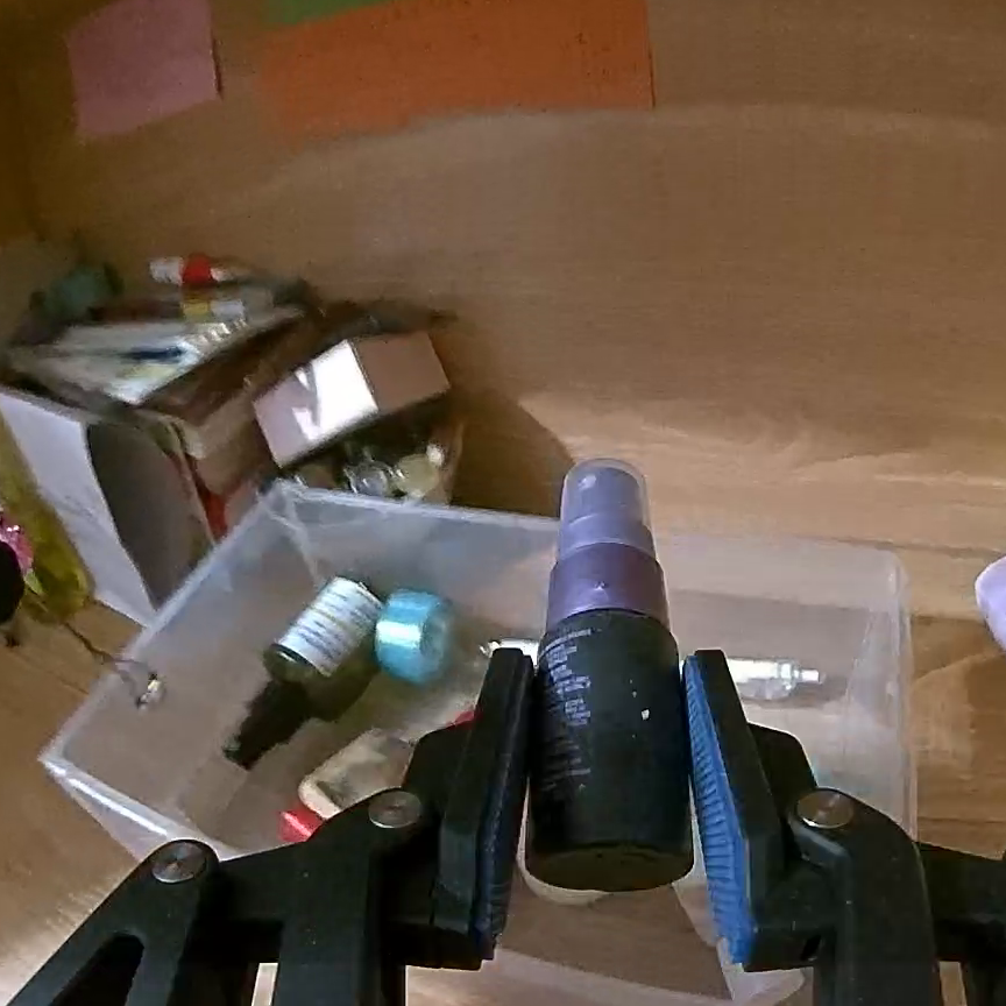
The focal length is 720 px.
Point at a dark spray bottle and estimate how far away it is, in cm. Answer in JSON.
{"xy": [609, 692], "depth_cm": 10.8}
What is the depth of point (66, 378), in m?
0.289
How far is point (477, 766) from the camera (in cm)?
8.6
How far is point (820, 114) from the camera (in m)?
0.250
